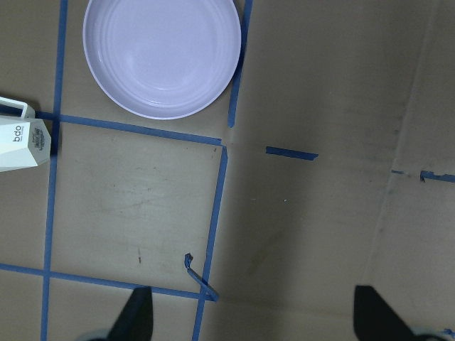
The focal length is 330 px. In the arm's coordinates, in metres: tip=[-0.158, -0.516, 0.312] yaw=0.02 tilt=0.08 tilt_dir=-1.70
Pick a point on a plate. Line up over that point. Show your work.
Plate: pixel (161, 57)
Spot straight below the gripper: (240, 172)
Gap right in the picture ≈ -0.103 m
Gap up in the picture ≈ 0.159 m
Picture right, in the arm's axes = (cos(yaw), sin(yaw)) = (cos(0.02), sin(0.02)) = (1.000, 0.020)
Picture up, in the arm's axes = (-sin(yaw), cos(yaw)) = (-0.020, 1.000)
Move = gap right × picture right + gap up × picture up = -0.103 × (1.000, 0.020) + 0.159 × (-0.020, 1.000) = (-0.106, 0.157) m
Target = tip + move = (-0.158, -0.516) + (-0.106, 0.157) = (-0.264, -0.359) m
Distance to move = √((-0.106)² + 0.157²) = 0.189 m
Lined up already (within 0.02 m)? 0.189 ≥ 0.02, so no
